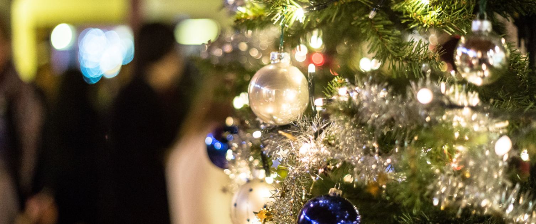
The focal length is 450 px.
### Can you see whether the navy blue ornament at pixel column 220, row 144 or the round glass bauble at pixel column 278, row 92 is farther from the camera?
It's the navy blue ornament.

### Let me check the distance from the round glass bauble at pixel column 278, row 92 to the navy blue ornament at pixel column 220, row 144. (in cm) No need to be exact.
It's about 18 cm.

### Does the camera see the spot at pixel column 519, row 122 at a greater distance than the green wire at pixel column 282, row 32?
nope

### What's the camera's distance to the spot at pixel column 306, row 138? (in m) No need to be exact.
Looks like 0.43 m.

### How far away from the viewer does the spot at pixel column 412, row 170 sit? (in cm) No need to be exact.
Approximately 38 cm.

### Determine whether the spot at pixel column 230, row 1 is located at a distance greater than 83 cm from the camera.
nope

